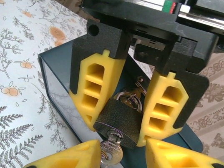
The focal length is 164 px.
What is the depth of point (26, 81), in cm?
24.5
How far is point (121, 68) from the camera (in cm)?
11.6
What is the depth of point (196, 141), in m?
0.16
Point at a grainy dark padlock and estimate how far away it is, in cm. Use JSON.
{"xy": [119, 119], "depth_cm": 11.2}
